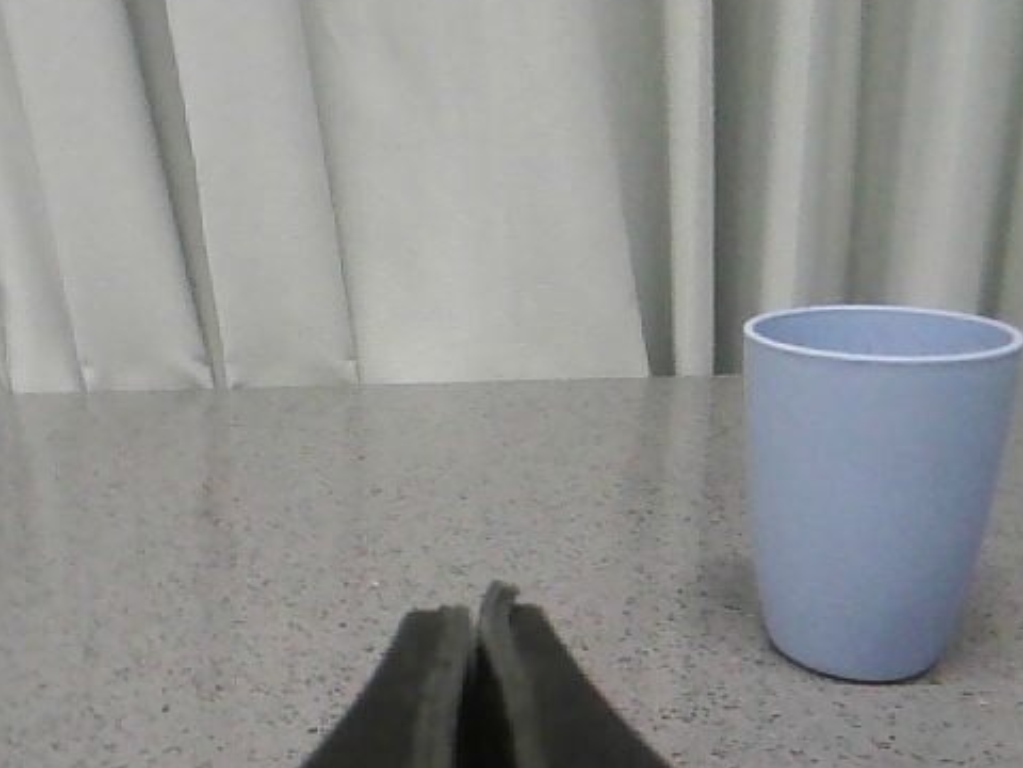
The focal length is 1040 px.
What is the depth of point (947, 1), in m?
0.631
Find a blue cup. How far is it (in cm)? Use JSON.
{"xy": [879, 406], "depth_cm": 28.7}
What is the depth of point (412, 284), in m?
0.677
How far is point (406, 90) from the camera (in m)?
0.644
